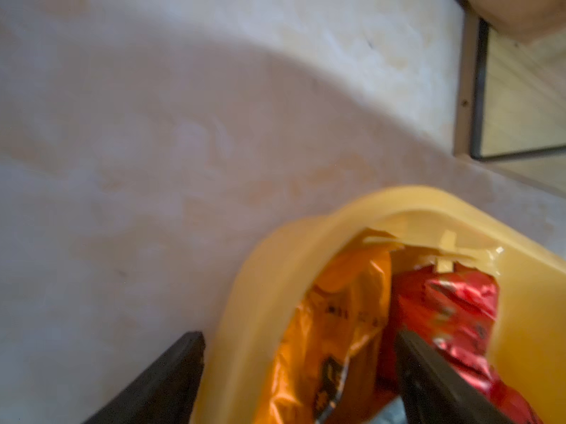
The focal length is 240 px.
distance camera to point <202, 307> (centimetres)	10.1
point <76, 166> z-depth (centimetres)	8.5
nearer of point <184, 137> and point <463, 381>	point <463, 381>
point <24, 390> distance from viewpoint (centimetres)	8.2
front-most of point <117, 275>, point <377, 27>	point <117, 275>
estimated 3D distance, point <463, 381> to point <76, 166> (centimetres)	13.5
